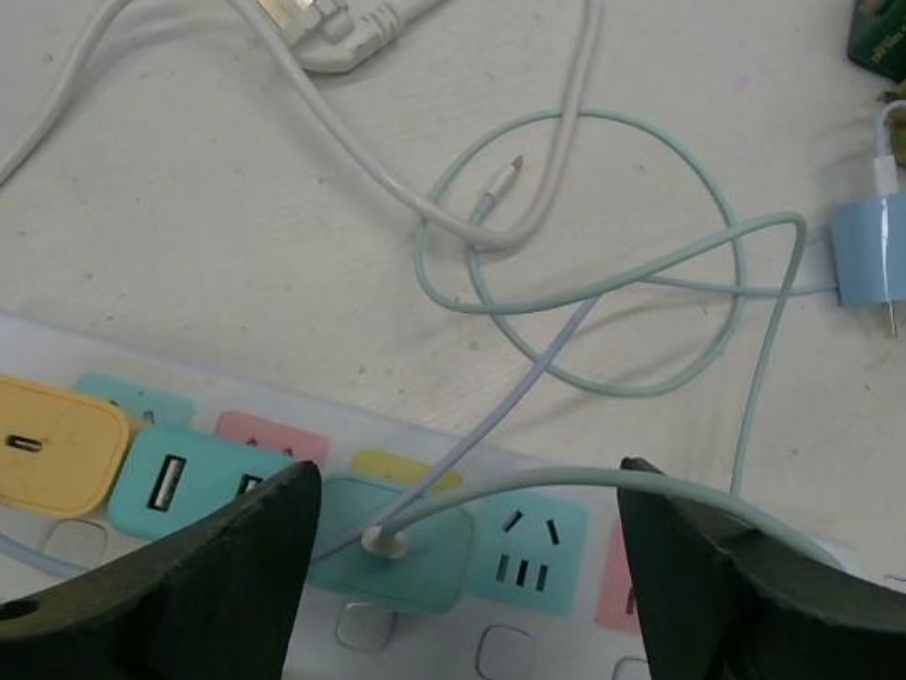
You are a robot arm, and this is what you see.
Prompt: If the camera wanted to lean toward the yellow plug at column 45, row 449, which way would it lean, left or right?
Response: Left

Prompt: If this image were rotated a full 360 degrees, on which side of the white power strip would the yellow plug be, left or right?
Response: Left

